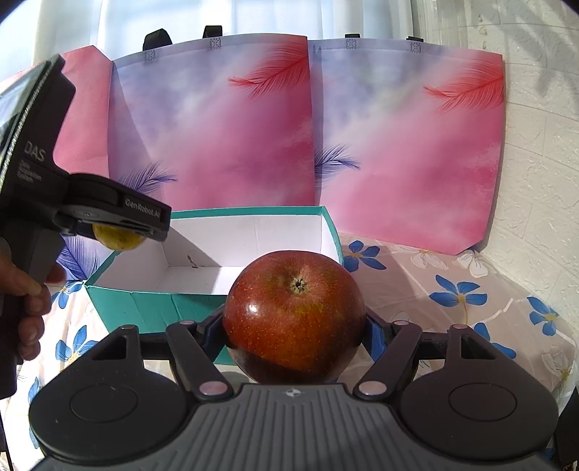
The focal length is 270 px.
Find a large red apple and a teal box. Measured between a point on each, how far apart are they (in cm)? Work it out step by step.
Large red apple: at (294, 313), depth ≈ 9.4 cm
Teal box: at (155, 285), depth ≈ 40.5 cm
Offset across the image ≈ 23.2 cm
Depth offset = 40.5 − 9.4 = 31.1 cm
Distance = √(offset across the image² + depth offset²) = √(23.2² + 31.1²) = 38.8 cm
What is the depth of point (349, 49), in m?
0.397
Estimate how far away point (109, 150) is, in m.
0.382
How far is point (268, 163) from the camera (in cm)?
48.4
